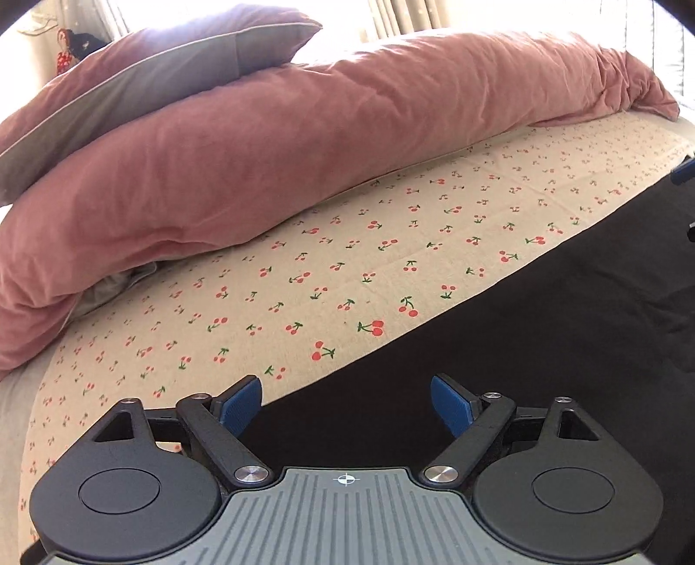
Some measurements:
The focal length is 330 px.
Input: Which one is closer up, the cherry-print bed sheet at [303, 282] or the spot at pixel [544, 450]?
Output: Closer: the spot at pixel [544, 450]
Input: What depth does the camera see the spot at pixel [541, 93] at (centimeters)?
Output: Somewhere near 38.0 cm.
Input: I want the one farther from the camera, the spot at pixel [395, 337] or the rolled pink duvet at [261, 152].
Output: The rolled pink duvet at [261, 152], by depth.
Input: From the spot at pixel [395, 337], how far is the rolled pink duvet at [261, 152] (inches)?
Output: That's roughly 8.6 in.
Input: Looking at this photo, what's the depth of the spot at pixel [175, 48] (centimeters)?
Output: Around 26.0 cm.
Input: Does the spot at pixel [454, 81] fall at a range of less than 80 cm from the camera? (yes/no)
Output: Yes
